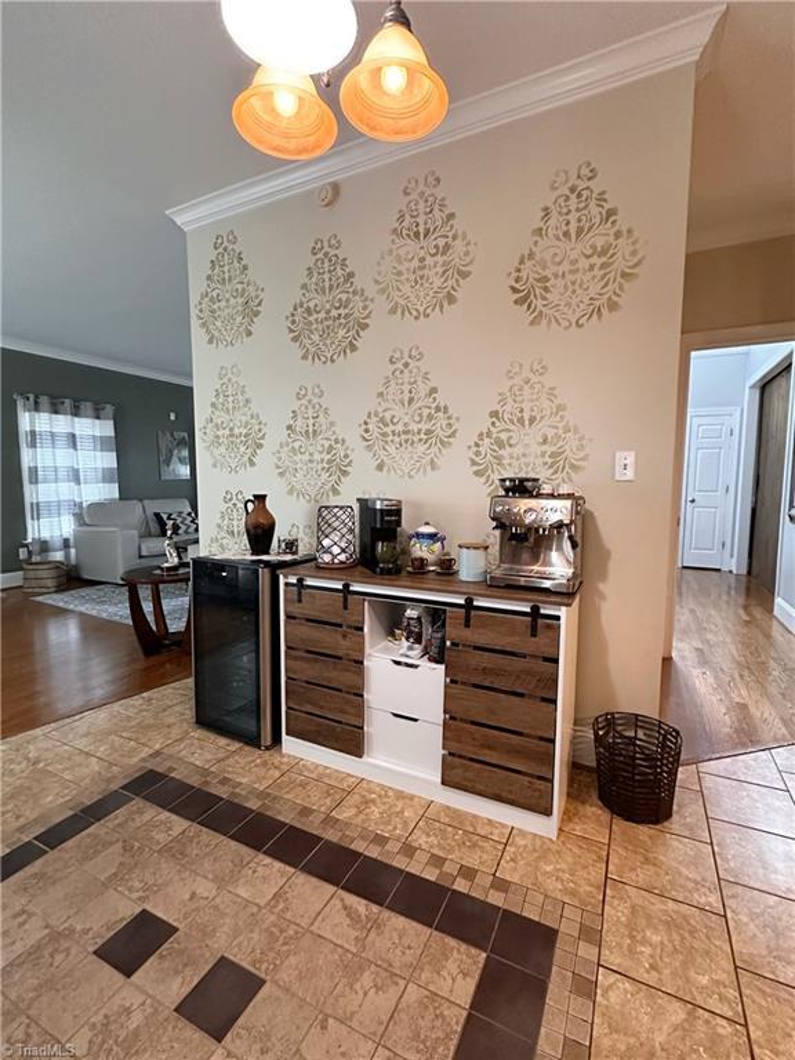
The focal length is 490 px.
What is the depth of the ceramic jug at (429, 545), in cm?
212.1
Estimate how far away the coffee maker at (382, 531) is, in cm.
214.5
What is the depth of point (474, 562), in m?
1.913
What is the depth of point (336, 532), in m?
2.238
